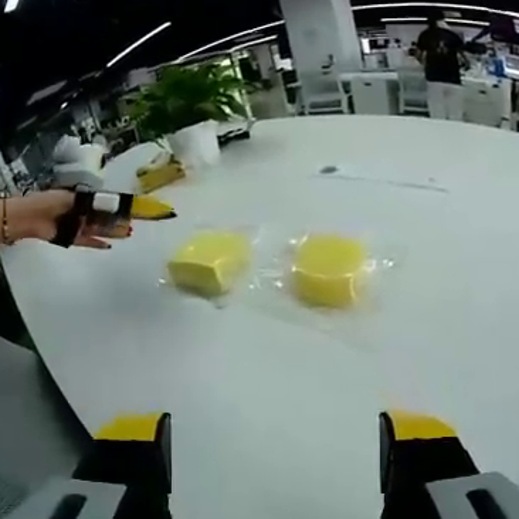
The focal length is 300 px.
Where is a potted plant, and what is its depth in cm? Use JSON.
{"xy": [176, 111], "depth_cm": 66.8}
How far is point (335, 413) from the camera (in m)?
0.22
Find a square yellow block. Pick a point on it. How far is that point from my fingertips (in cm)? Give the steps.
Where the fingertips would meet: at (299, 406), depth ≈ 12.8 cm
Square yellow block: at (207, 267), depth ≈ 34.3 cm
Ahead = object depth − fingertip depth = 34.3 − 12.8 = 21.5 cm
Right of the fingertips ≈ -8.9 cm
Down from the fingertips ≈ -7.5 cm
Total distance = √(ahead² + right² + down²) = √(21.5² + (-8.9)² + (-7.5)²) = 24.4 cm
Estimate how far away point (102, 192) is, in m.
0.33
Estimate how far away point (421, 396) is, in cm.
20.7
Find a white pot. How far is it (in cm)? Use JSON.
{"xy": [194, 143], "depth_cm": 77.2}
